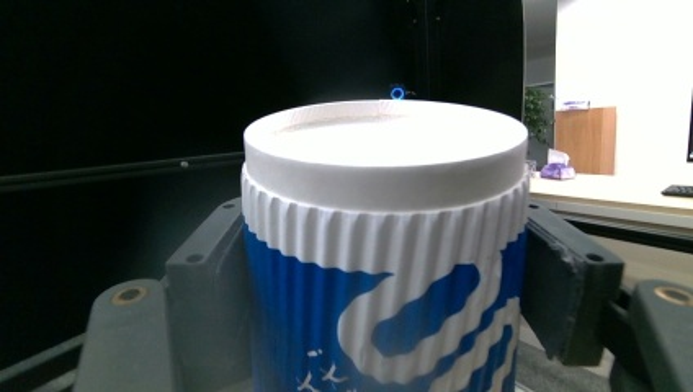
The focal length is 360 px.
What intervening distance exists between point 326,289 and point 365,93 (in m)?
1.478

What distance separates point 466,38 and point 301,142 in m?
1.594

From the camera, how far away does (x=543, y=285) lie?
0.078 metres

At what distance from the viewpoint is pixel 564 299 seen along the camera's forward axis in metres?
0.072

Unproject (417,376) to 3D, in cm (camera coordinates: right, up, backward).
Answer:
(1.3, -3.4, -6.6)

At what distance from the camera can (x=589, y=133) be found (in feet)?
11.931

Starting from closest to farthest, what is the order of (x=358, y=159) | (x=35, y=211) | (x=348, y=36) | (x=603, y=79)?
(x=358, y=159) < (x=35, y=211) < (x=348, y=36) < (x=603, y=79)

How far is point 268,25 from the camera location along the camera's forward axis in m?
1.224

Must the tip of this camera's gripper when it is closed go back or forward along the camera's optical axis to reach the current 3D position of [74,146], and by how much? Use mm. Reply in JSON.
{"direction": "forward", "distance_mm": 865}

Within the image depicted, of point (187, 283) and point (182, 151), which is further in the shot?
point (182, 151)

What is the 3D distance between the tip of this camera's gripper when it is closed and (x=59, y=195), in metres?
1.173

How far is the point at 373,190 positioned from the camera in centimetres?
5.6

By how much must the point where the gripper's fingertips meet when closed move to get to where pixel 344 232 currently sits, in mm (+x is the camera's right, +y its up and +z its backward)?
(-9, 0, 54)

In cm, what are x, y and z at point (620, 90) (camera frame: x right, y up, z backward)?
(289.7, 110.8, -372.0)

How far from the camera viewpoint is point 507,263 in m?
0.069

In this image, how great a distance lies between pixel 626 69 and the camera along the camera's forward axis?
12.100 feet

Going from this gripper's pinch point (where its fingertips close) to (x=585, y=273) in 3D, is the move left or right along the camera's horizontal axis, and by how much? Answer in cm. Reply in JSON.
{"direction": "right", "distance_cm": 3.7}

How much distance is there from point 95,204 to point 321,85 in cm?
84.7

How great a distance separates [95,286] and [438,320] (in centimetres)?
126.5

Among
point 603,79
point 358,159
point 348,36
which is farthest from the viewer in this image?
point 603,79

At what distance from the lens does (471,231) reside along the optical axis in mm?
61

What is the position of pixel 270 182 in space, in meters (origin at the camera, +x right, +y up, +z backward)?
(-0.013, 0.002, -0.063)

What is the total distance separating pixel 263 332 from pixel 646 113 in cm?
470.4

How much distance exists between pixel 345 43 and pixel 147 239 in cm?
100.4

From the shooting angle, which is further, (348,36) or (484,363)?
(348,36)

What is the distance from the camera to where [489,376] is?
73 mm

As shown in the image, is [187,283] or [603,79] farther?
[603,79]
